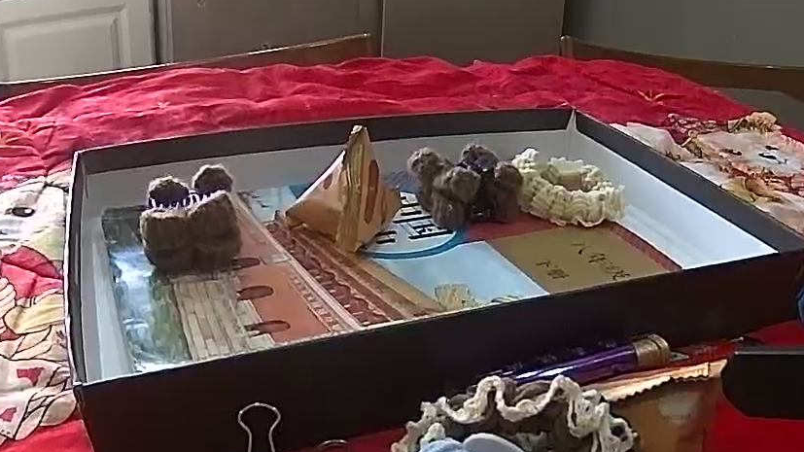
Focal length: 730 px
(1) Starting at the cream scrunchie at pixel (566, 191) in the picture, which horizontal direction leads away from the brown fuzzy hair clip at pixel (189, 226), right or left?
Solution: Right.
(2) For an arm entering from the left edge of the camera's view, which of the cream scrunchie or the brown fuzzy hair clip is first in line?
Solution: The brown fuzzy hair clip.
